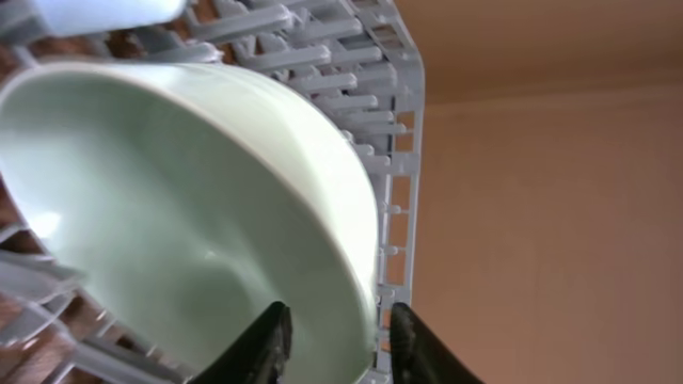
How far past the fingertips, in the pointing direction, is the dishwasher rack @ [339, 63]? Answer: 0.364 meters.
Going by the picture from the wrist, should the gripper shift up or shift down to point at the dishwasher rack? Answer: Up.
